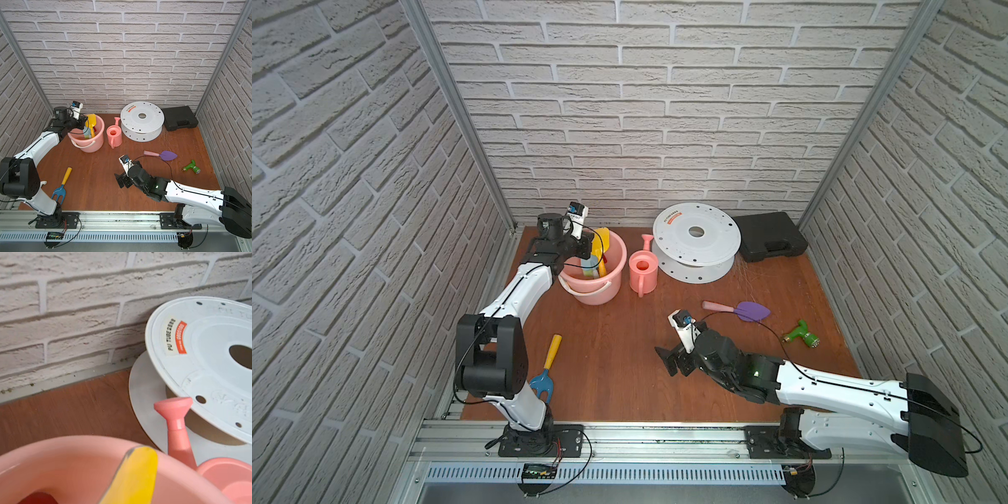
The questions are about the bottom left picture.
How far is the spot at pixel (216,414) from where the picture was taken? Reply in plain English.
I'd estimate 31.6 cm.
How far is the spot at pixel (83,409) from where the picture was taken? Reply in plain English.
I'd estimate 39.1 cm.
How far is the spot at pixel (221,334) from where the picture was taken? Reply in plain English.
I'd estimate 42.3 cm.
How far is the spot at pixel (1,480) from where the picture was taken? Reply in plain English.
I'd estimate 13.6 cm.
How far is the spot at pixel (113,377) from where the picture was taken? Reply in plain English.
I'd estimate 45.3 cm.
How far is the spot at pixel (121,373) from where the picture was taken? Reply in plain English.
I'd estimate 46.6 cm.
